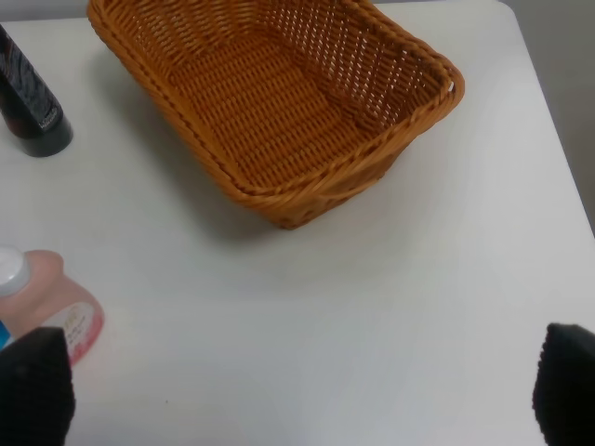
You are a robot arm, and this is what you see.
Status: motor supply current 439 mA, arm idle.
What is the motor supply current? 439 mA.
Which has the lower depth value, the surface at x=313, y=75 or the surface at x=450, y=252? the surface at x=450, y=252
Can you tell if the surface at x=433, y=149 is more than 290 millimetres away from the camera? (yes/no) yes
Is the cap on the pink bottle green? No, the cap on the pink bottle is white.
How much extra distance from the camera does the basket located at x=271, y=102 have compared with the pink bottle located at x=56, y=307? 166 millimetres
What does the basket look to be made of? It seems to be made of woven wicker or a similar material.
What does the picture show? A white table holds an empty brown basket, a pink bottle with a white cap and a dark cylindrical object, with black gripper tips at the lower edges.
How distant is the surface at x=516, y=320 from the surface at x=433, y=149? 178 millimetres
